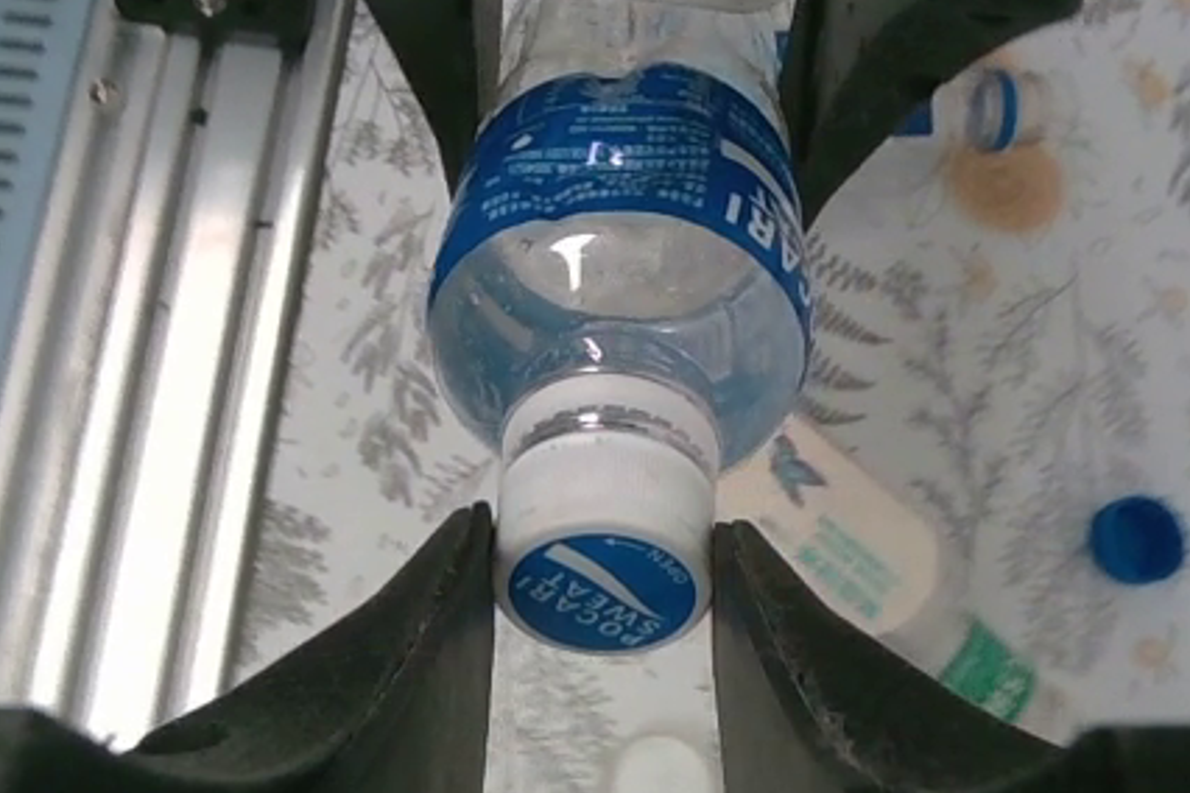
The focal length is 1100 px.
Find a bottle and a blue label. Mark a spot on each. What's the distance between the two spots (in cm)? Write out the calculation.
Bottle: at (618, 294), depth ≈ 16.2 cm
Blue label: at (655, 141), depth ≈ 16.9 cm
Difference in the image plane ≈ 2.5 cm
Depth difference = 16.9 - 16.2 = 0.7 cm
Total distance = sqrt(difference in the image plane^2 + depth difference^2) = sqrt(2.5^2 + 0.7^2) = 2.6 cm
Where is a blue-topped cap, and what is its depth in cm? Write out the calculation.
Location: (1138, 537)
Edges: (1094, 555), (1181, 526)
Span in the image = sqrt((1181 - 1094)^2 + (555 - 526)^2) = 92 px
Real span ≈ 3.2 cm
Distance from the camera = focal length * real span / span in the image = 1100 * 3.2 / 92 = 38.3 cm
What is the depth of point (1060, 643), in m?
0.379
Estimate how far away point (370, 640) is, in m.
0.096
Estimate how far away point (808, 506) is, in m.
0.320
